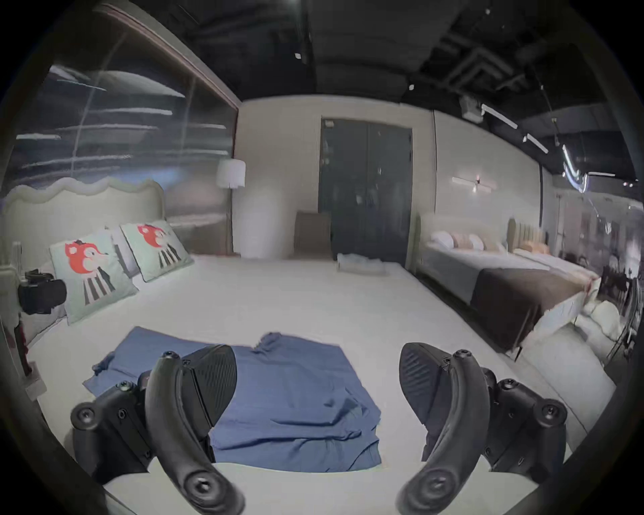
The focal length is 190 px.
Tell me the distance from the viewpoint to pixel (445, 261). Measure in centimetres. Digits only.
196.7

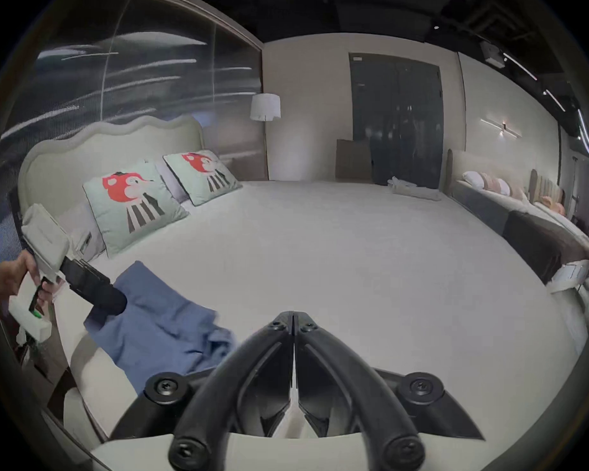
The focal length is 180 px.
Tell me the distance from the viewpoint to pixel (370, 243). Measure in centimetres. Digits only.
45.6

